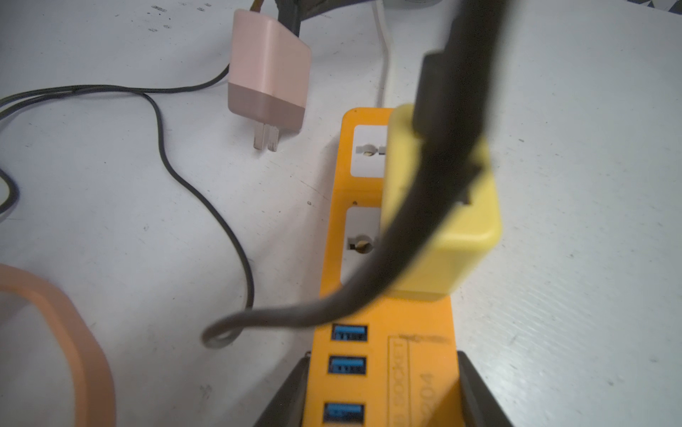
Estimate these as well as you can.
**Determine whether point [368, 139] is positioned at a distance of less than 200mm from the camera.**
yes

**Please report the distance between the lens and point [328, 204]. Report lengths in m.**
~0.148m

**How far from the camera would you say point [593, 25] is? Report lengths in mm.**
~239mm

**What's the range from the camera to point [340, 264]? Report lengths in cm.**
~10.1cm

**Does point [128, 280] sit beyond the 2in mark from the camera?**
yes

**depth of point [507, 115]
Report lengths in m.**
~0.182m

